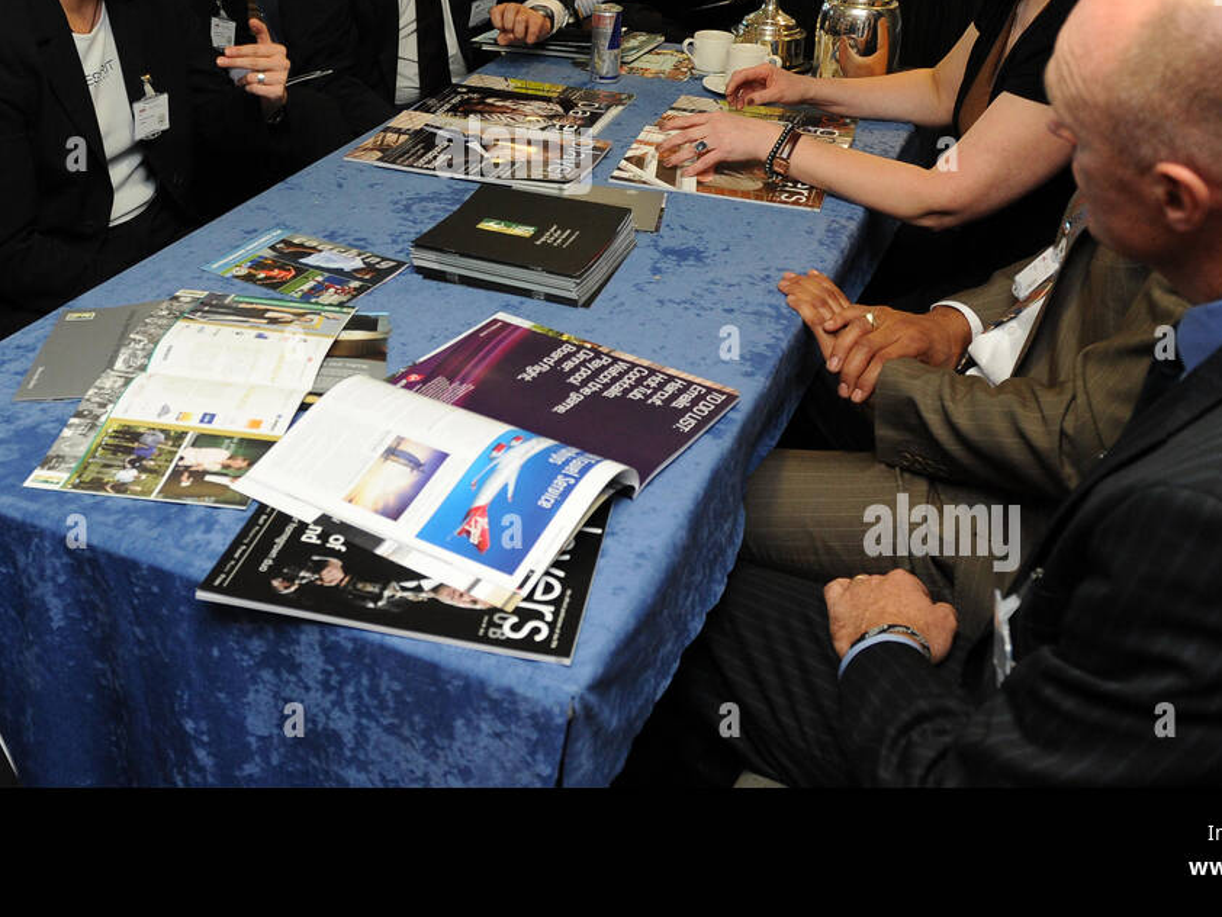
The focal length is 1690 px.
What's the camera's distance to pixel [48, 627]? 1.42 metres.
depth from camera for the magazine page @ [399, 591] Somewhere near 1.32 metres.
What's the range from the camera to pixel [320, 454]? It's 1.43 metres away.
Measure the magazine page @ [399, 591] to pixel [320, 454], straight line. 0.16 metres
